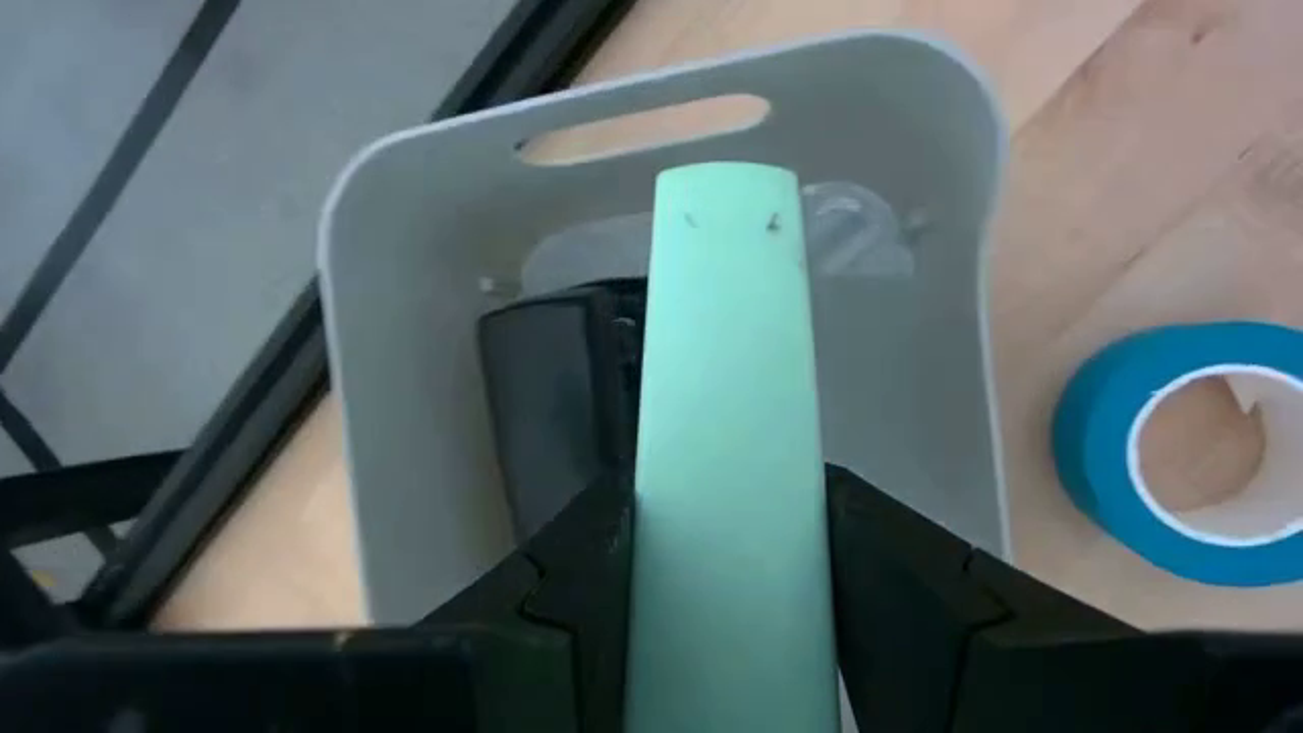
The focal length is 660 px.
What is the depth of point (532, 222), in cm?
19.4
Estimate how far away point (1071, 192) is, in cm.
17.8
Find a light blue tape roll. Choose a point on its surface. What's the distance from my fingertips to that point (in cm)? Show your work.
Where the fingertips would meet: at (718, 488), depth ≈ 11.0 cm
Light blue tape roll: at (1228, 542), depth ≈ 15.1 cm
Forward = object depth - fingertip depth = 15.1 - 11.0 = 4.1 cm
Right of the fingertips ≈ 12.2 cm
Down from the fingertips ≈ 2.0 cm
Total distance = sqrt(forward^2 + right^2 + down^2) = sqrt(4.1^2 + 12.2^2 + 2.0^2) = 13.0 cm
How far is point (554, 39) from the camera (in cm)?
19.6
